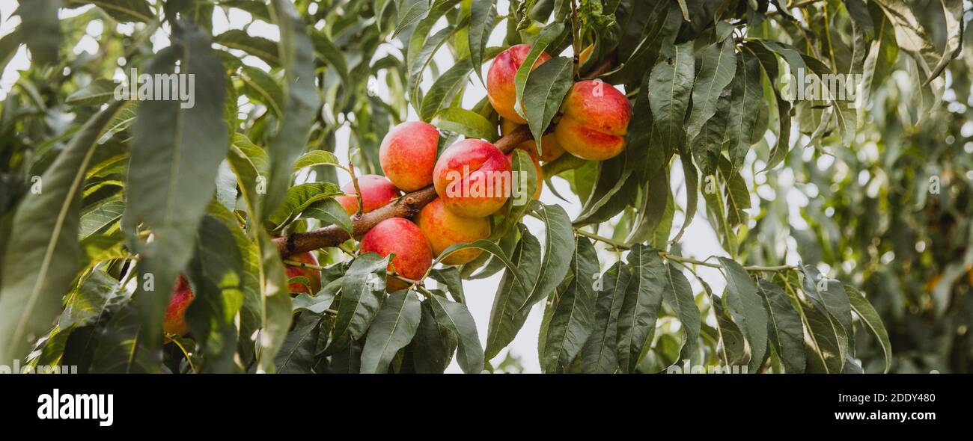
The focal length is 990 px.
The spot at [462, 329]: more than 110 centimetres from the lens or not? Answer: no
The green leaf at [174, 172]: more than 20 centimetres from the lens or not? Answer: yes
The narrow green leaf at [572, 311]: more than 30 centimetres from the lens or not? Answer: yes
